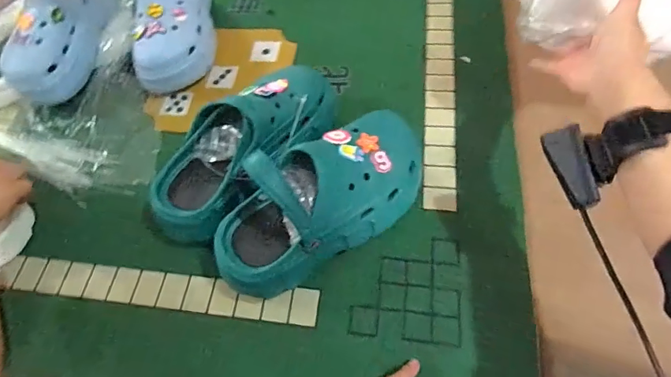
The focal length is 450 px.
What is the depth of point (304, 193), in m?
0.44
